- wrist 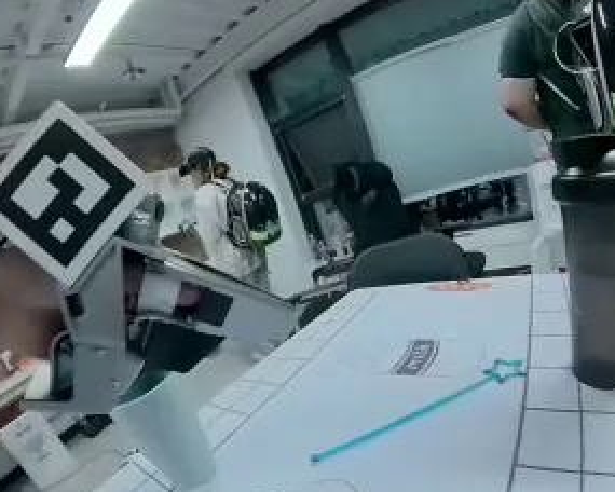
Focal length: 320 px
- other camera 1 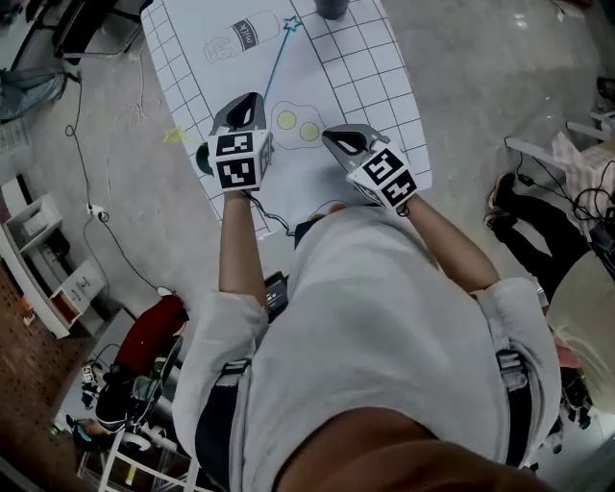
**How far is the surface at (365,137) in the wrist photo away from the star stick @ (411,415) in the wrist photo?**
2.96 meters

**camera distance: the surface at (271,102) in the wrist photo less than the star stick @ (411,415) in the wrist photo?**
no

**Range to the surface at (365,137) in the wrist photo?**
2.98 meters

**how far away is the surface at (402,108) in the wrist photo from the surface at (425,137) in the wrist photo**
0.31 meters

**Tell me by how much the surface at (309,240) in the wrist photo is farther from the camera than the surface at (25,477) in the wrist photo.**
1.84 meters

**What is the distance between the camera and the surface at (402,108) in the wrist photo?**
2.79 meters

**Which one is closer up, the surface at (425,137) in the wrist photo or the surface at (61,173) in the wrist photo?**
the surface at (61,173) in the wrist photo

